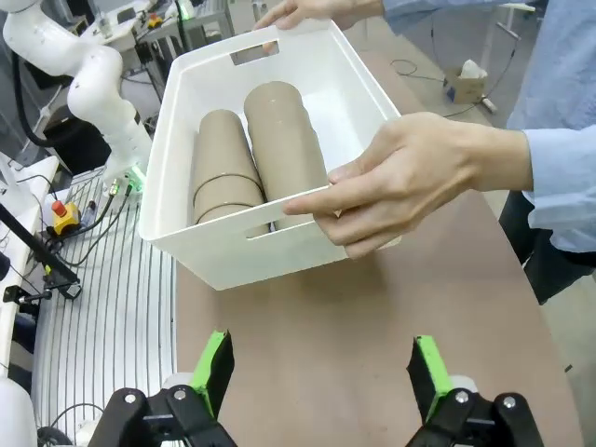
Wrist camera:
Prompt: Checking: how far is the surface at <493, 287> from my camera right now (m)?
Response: approximately 0.487 meters

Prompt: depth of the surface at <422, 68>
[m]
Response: approximately 2.554 meters

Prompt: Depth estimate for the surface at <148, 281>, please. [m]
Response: approximately 0.731 meters

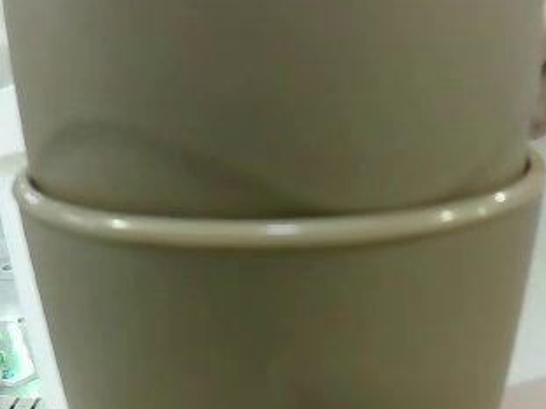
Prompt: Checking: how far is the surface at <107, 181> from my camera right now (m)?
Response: approximately 0.066 meters

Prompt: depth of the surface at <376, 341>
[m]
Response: approximately 0.067 meters

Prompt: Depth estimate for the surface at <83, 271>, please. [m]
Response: approximately 0.069 meters

